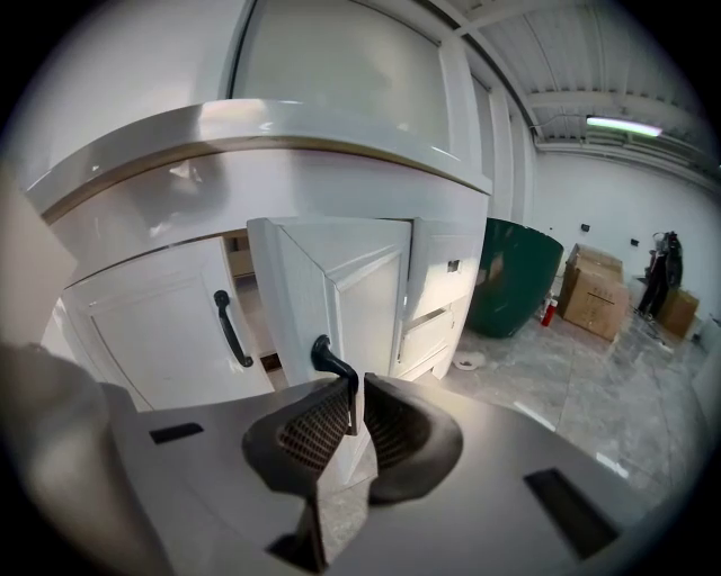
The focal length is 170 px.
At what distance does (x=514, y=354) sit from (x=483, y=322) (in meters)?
0.26

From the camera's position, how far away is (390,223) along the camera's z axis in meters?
0.25

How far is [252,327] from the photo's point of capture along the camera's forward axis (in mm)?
207

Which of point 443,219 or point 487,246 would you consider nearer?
point 443,219

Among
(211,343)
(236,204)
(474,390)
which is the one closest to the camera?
(236,204)

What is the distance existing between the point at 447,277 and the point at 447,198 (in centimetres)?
18.3

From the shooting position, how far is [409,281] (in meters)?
0.33

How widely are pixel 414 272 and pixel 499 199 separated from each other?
2311 mm

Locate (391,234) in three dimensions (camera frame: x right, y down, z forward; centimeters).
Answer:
(4.7, -8.6, 25.6)

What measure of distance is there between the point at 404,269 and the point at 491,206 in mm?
2251

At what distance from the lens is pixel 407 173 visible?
0.25 m

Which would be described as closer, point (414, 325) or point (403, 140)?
point (403, 140)

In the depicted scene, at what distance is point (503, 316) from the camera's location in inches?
30.78

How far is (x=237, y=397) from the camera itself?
0.22 m

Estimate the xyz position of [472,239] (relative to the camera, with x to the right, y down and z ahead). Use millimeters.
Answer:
(306, -139, 409)

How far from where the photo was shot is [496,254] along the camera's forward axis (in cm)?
66.6

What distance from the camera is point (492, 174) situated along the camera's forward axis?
1.49 m
